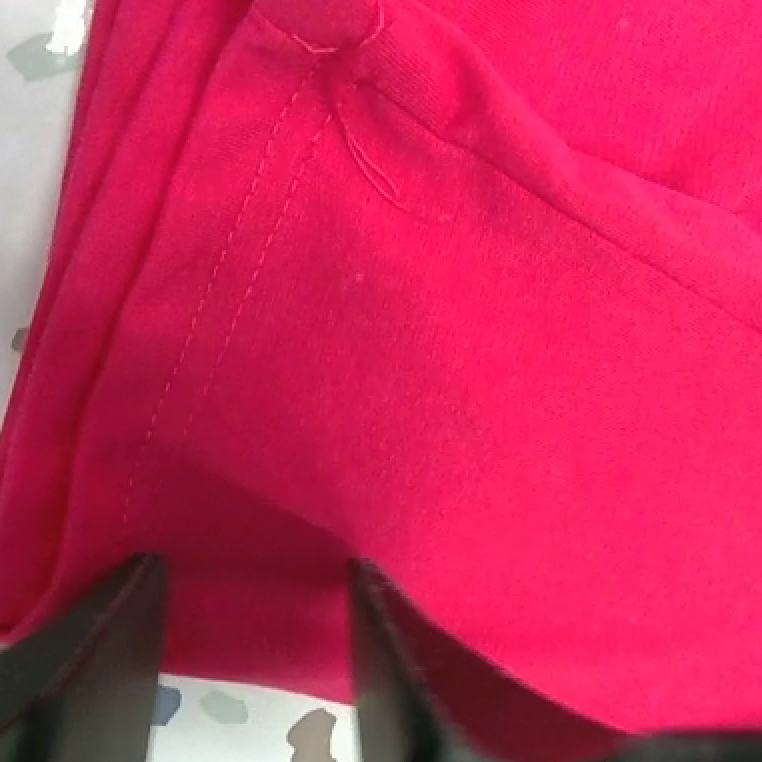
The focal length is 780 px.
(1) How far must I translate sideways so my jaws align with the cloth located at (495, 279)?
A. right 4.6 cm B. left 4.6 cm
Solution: A.
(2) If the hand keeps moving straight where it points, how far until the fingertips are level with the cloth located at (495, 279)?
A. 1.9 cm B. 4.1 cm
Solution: B.
